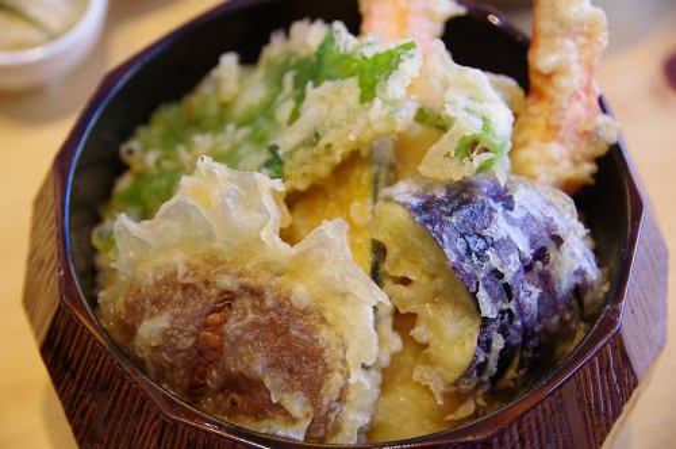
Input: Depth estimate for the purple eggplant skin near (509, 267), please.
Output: 30.4 centimeters
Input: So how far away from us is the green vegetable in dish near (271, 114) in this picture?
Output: 35.8 centimeters
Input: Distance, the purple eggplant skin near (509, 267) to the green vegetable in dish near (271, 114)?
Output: 8.9 centimeters
